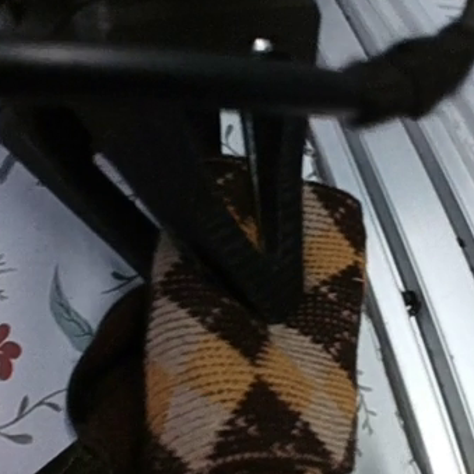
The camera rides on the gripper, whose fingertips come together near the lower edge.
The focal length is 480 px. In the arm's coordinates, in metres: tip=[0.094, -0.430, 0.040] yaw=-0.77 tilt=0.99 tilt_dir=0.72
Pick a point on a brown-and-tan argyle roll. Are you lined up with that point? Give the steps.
Brown-and-tan argyle roll: at (243, 418)
Where the gripper would land if lowered straight down: (289, 467)
Offset right in the picture: about -0.010 m
Offset up in the picture: about 0.008 m
Picture right, in the arm's axes = (cos(yaw), sin(yaw)) = (cos(-0.77), sin(-0.77)) = (0.718, -0.696)
Picture up, in the arm's axes = (-sin(yaw), cos(yaw)) = (0.696, 0.718)
Move = offset right * picture right + offset up * picture up = -0.010 * (0.718, -0.696) + 0.008 * (0.696, 0.718) = (-0.002, 0.013) m
Goal = tip + move = (0.094, -0.430) + (-0.002, 0.013) = (0.092, -0.417) m
Length of the move = sqrt((-0.002)^2 + 0.013^2) = 0.013 m
Lined up (within 0.02 m)? 0.013 < 0.02, so yes
